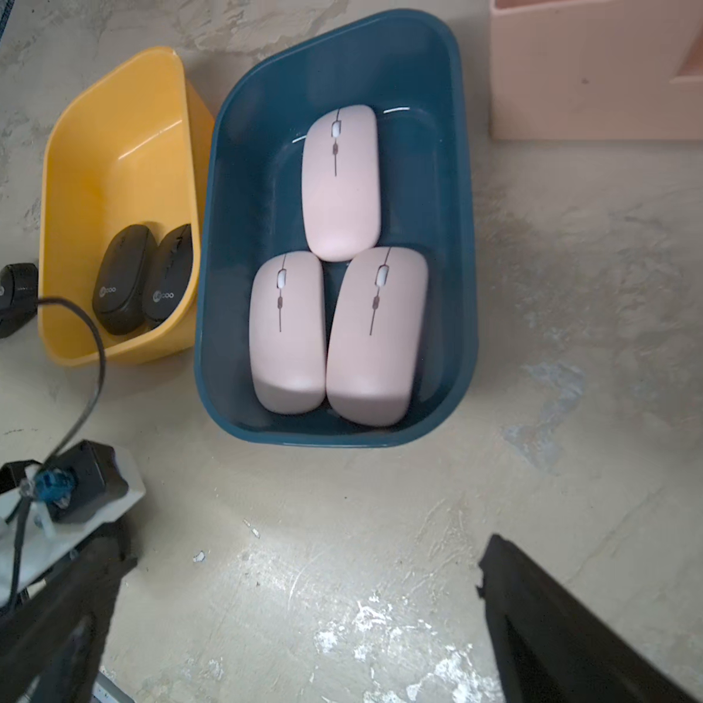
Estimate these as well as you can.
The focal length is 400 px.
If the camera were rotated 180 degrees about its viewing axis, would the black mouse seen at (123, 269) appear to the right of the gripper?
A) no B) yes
B) yes
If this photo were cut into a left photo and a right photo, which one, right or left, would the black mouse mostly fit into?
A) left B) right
A) left
